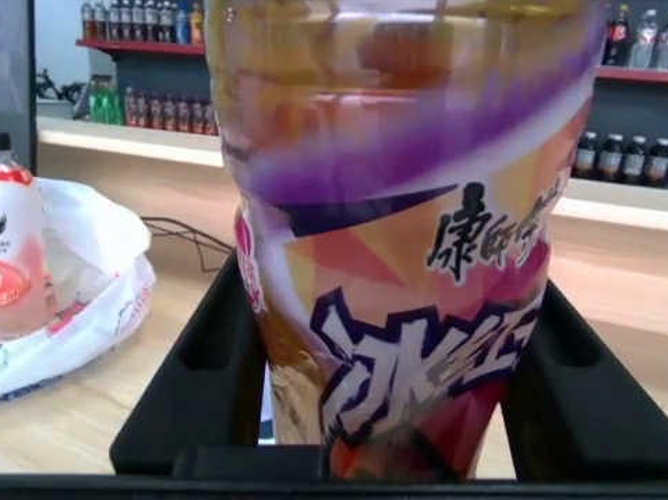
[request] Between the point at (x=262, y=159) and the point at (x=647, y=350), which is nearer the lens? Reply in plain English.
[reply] I'd say the point at (x=262, y=159).
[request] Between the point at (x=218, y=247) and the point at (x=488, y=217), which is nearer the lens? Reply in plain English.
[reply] I'd say the point at (x=488, y=217).
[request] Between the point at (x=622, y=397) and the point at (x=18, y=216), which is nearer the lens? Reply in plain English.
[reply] I'd say the point at (x=622, y=397).
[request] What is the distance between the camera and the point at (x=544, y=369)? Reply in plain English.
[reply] Estimated at 7.8 centimetres.
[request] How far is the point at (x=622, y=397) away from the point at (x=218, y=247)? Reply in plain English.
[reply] Roughly 69.7 centimetres in a straight line.
